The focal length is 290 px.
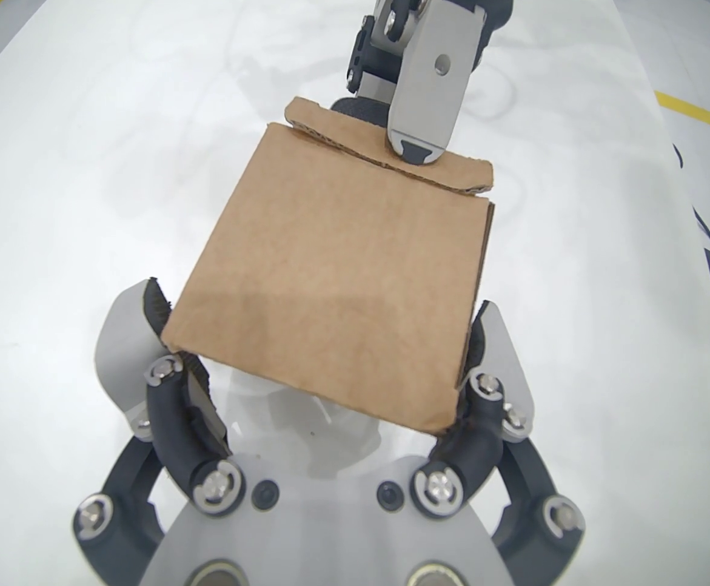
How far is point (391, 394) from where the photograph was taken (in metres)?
0.08

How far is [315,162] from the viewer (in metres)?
0.10

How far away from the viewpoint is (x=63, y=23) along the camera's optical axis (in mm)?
191

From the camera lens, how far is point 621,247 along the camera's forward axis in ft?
0.70

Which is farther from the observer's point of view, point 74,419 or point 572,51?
point 572,51

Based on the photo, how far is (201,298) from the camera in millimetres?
76

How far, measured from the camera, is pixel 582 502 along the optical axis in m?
0.16

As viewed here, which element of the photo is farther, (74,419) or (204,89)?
(204,89)

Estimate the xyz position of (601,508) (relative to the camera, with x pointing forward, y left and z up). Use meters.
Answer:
(0.158, -0.138, -0.119)

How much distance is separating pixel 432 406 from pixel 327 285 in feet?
0.15

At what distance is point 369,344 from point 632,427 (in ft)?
0.66

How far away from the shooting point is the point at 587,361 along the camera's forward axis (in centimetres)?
18.3

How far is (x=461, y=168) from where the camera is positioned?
104 millimetres

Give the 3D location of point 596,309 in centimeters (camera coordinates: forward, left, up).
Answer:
(19.5, -15.9, -1.1)

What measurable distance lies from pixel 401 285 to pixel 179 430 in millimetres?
71

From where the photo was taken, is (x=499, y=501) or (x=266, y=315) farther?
(x=499, y=501)
